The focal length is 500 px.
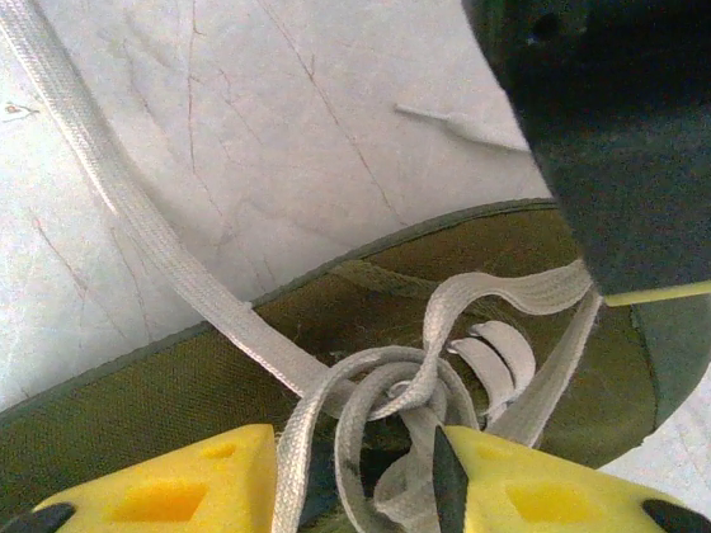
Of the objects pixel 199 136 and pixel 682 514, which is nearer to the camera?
pixel 682 514

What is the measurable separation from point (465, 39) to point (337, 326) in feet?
0.39

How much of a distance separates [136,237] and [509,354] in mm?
118

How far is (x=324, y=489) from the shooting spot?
0.12 m

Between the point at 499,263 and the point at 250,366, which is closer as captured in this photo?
the point at 250,366

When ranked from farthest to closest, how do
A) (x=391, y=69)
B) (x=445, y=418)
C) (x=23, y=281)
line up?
(x=391, y=69), (x=23, y=281), (x=445, y=418)

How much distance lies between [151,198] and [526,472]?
0.442 ft

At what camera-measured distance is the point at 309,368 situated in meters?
0.12

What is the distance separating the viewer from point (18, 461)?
4.69 inches

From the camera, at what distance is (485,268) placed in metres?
0.15

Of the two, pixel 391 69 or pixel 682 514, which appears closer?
pixel 682 514

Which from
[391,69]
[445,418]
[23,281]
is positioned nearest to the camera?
[445,418]

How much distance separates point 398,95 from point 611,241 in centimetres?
13.0

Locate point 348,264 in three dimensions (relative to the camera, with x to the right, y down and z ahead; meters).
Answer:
(-0.002, -0.001, 0.142)

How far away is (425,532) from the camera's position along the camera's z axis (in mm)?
107

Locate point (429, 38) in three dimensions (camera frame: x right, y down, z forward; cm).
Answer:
(2.7, -8.2, 17.9)

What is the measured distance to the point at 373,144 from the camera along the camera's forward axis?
0.18 m

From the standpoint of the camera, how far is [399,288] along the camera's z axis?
0.15 metres

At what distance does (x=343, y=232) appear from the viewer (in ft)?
0.58

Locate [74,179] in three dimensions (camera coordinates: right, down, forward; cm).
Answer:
(-8.7, -2.7, 15.2)

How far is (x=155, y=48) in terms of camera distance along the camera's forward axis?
0.509ft

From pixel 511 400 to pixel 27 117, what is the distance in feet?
0.53
